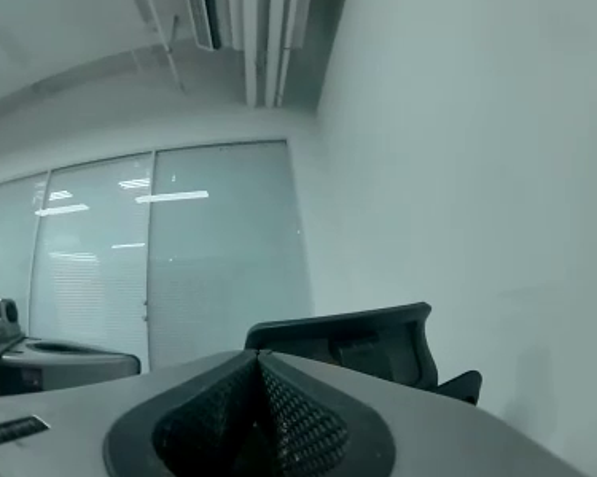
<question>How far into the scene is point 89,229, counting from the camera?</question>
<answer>140 centimeters.</answer>
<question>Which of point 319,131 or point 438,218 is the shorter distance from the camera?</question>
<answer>Point 438,218.</answer>
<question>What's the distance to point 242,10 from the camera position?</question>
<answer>109 centimeters.</answer>
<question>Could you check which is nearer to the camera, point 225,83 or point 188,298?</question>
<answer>Point 188,298.</answer>
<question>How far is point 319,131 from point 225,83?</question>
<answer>99 centimeters.</answer>
